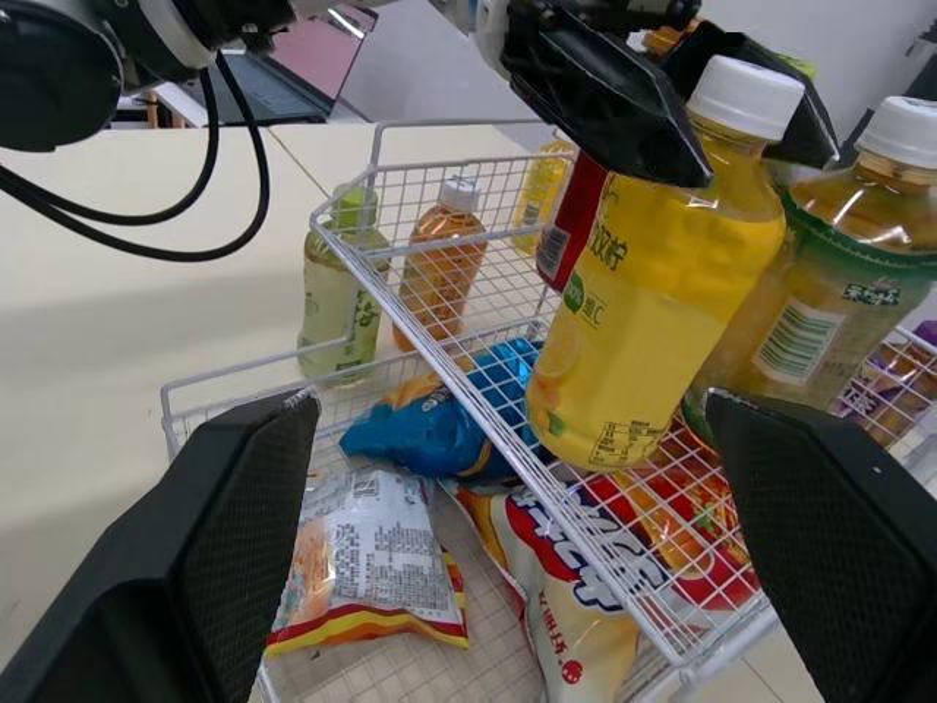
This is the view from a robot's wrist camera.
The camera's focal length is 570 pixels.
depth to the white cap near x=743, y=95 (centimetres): 15.8
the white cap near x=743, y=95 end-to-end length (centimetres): 2.8
